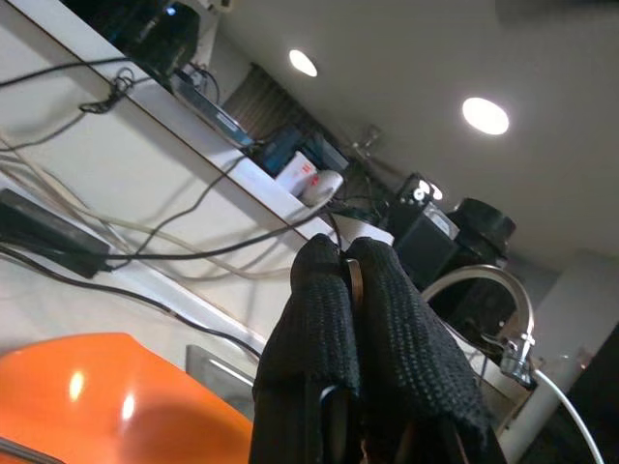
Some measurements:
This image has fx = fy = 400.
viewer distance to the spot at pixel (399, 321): 6.6 cm
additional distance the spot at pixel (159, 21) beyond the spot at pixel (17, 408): 32.3 cm
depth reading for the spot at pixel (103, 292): 47.2 cm
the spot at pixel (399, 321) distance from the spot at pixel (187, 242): 51.4 cm
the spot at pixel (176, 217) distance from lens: 53.4 cm
